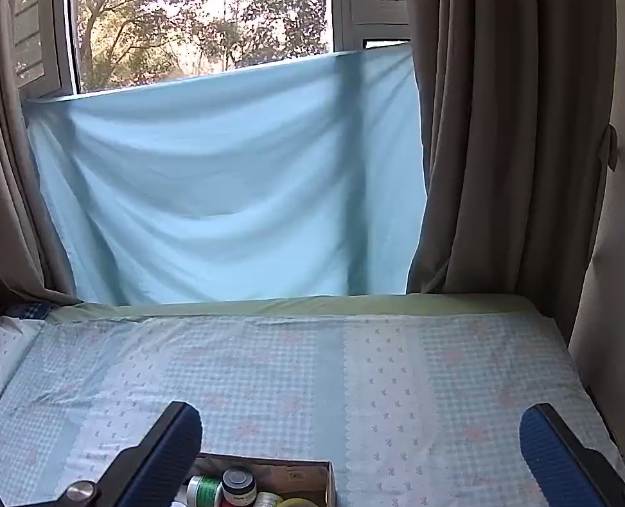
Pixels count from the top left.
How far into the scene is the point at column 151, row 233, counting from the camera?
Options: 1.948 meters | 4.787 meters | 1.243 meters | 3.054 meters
1.243 meters
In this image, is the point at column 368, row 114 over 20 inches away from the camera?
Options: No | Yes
Yes
